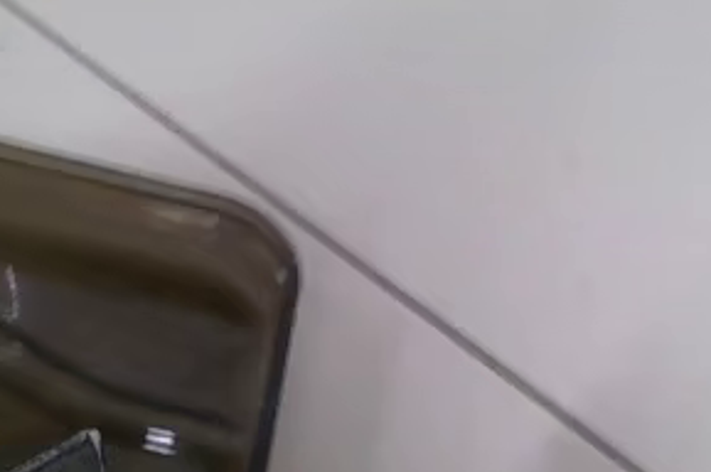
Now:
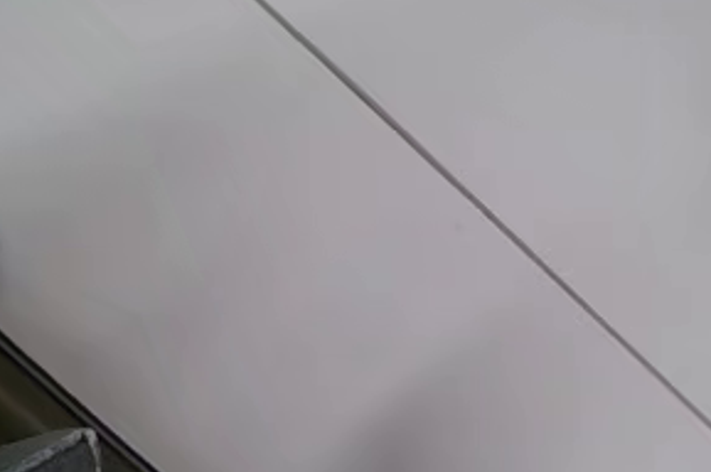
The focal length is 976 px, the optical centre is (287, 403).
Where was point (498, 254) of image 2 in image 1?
out of view
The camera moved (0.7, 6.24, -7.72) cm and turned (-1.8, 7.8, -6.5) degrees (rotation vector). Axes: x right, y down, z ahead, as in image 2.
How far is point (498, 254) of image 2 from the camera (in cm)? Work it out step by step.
In image 1: out of view, so can't triangulate
Depth ≈ 25.1 cm
